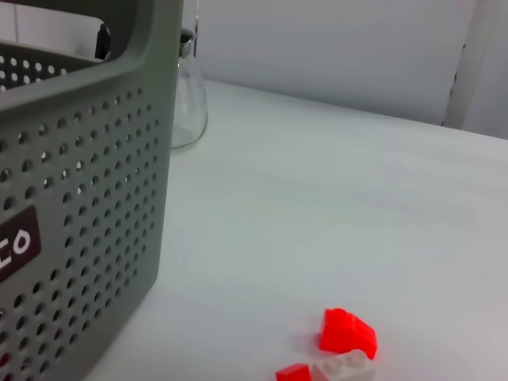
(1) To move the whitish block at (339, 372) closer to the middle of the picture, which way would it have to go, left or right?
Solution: Left.
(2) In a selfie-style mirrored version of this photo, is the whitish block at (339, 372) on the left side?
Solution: Yes.
